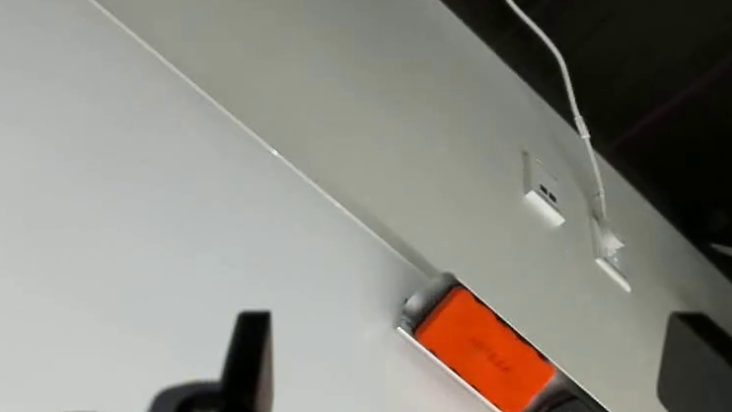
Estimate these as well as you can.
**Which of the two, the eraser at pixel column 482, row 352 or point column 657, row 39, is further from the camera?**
point column 657, row 39

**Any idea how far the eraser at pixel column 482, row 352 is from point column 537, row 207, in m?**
0.486 m

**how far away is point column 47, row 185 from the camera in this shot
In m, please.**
0.432 m

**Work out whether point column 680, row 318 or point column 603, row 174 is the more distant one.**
point column 603, row 174

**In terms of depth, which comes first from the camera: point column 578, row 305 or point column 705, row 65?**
point column 578, row 305

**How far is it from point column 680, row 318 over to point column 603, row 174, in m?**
1.268 m

